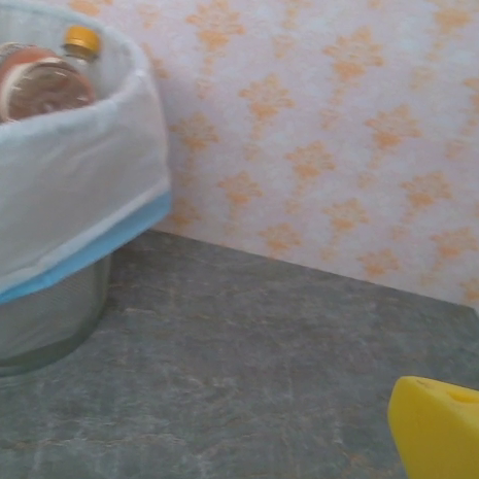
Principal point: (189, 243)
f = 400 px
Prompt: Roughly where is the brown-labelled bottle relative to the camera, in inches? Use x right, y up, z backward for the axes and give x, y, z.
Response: (-3.4, 3.7, -9.4)

